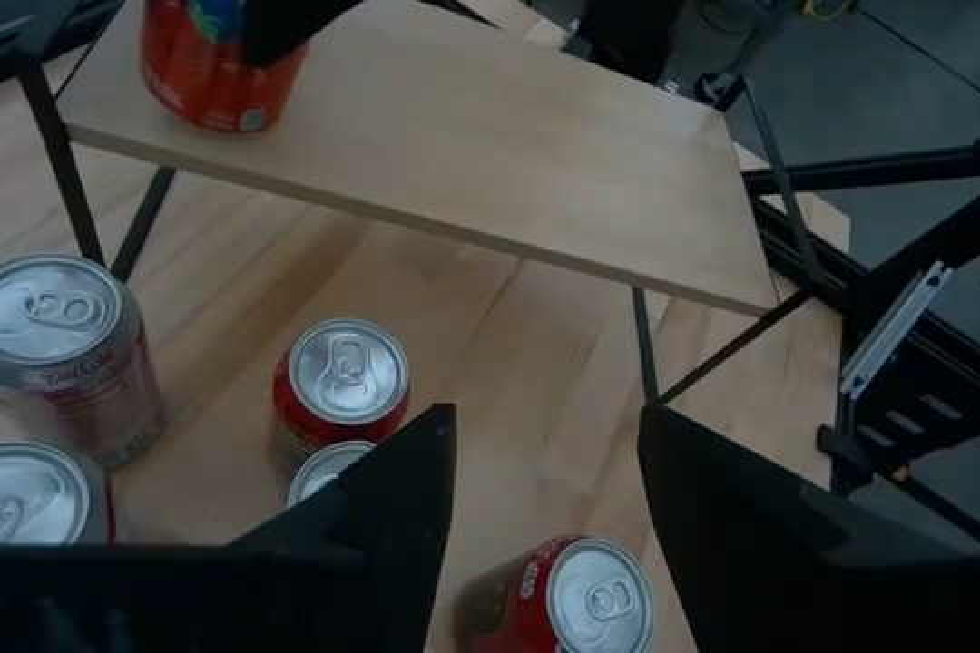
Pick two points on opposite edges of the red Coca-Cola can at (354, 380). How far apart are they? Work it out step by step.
True size ≈ 6.2 cm
Endpoints: (276, 405), (407, 364)
Apparent size = √((407 − 276)² + (405 − 364)²) = 137 px
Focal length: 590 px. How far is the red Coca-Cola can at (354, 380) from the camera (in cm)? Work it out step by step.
Distance from the camera = focal length × true size / apparent size = 590 × 6.2 / 137 = 26.7 cm
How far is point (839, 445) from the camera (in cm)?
52.6
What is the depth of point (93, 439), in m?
0.282
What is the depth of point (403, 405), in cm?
27.8
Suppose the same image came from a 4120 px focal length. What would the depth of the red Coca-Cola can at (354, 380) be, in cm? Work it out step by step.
Distance from the camera = focal length × true size / apparent size = 4120 × 6.2 / 137 = 186.5 cm
